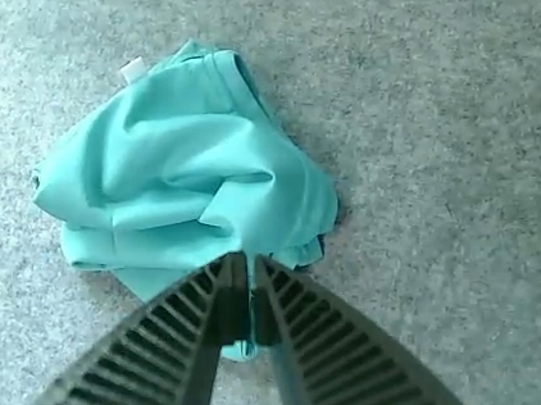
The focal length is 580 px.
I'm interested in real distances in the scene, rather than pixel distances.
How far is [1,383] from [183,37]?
25.3cm

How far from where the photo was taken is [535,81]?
0.336 m

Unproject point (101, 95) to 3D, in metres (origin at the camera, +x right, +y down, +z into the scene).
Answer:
(-0.118, -0.075, 0.404)

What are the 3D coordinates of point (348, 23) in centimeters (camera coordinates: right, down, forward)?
(5.1, -11.7, 37.4)

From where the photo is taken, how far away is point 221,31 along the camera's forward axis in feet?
1.295

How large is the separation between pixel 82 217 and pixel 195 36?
0.526 feet

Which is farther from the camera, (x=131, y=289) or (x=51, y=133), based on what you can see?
(x=51, y=133)

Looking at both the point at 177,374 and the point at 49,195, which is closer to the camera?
the point at 177,374

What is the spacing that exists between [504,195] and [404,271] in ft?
0.232

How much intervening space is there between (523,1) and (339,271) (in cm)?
20.0

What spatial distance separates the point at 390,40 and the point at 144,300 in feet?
0.734

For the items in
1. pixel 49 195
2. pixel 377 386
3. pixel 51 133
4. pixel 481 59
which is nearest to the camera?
pixel 377 386

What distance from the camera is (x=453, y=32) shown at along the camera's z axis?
0.354 m

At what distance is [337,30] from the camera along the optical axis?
1.228ft

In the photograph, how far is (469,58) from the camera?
348 mm

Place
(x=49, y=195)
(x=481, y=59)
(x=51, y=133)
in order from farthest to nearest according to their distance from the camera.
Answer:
(x=51, y=133) > (x=481, y=59) > (x=49, y=195)

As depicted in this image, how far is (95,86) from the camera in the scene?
0.407 metres

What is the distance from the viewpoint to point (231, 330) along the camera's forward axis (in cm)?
12.4

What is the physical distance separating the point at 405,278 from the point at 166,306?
236 millimetres

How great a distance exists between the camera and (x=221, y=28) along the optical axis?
0.395m

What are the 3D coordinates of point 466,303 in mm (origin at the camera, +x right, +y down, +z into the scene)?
(107, 55, 317)

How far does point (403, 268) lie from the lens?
0.329 metres

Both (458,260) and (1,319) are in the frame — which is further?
(1,319)
